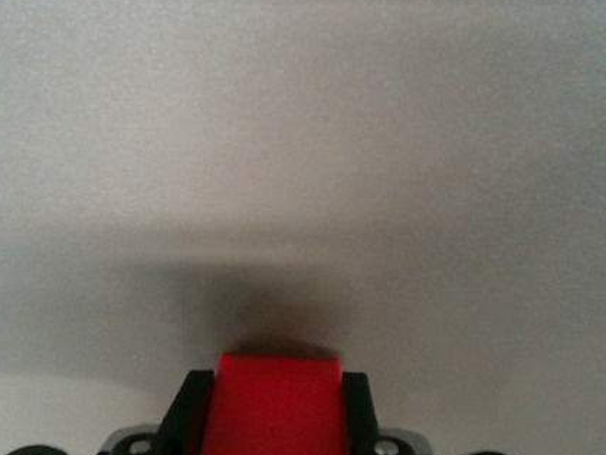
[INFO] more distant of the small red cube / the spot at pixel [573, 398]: The spot at pixel [573, 398].
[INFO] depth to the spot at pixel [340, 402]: 14.7 centimetres.
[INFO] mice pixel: No mice in view.
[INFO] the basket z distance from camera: Not found.
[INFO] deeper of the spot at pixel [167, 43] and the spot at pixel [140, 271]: The spot at pixel [140, 271].
